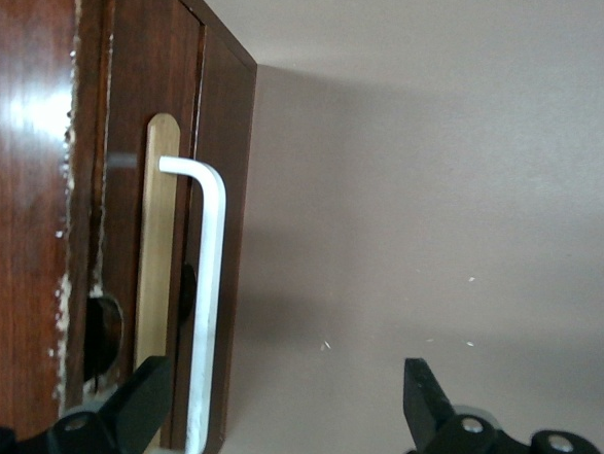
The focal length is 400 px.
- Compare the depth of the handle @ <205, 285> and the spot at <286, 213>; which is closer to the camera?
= handle @ <205, 285>
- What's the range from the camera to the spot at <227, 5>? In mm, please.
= 339
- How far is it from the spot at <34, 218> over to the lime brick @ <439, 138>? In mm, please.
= Not in this picture.
